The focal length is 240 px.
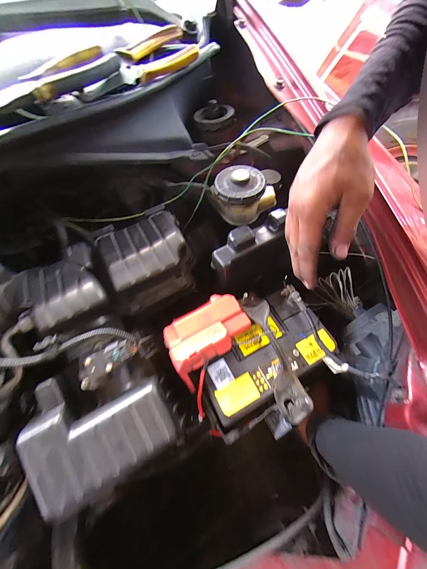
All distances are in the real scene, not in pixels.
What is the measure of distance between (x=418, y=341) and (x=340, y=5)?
154.8 centimetres

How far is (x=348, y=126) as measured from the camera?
215 millimetres

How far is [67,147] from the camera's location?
0.352m

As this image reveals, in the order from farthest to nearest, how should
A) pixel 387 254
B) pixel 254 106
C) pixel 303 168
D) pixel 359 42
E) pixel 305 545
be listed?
pixel 359 42
pixel 254 106
pixel 305 545
pixel 387 254
pixel 303 168

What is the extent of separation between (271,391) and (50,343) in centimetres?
27.1

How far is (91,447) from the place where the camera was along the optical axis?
0.909 ft

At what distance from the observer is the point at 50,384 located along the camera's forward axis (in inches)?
11.88

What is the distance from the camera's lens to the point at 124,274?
31.5 cm

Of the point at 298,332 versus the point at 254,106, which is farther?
the point at 254,106

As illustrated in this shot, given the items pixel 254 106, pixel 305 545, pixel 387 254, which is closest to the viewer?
pixel 387 254

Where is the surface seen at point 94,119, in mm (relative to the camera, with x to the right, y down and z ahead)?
(-161, -226, 328)

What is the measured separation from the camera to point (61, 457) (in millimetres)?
271

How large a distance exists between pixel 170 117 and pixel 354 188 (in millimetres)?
343

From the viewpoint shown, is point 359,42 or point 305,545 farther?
point 359,42

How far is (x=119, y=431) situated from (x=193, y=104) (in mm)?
527

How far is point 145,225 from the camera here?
1.189 ft

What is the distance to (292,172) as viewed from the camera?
1.488 ft

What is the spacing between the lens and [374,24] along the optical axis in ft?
2.815

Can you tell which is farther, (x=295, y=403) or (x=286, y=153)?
(x=286, y=153)

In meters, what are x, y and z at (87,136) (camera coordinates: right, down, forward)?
(-0.180, -0.214, 0.348)

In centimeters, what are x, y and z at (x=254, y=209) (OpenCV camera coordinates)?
(6.2, -11.0, 34.9)

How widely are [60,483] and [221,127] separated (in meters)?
0.547

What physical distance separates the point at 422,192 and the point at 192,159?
14.34 inches
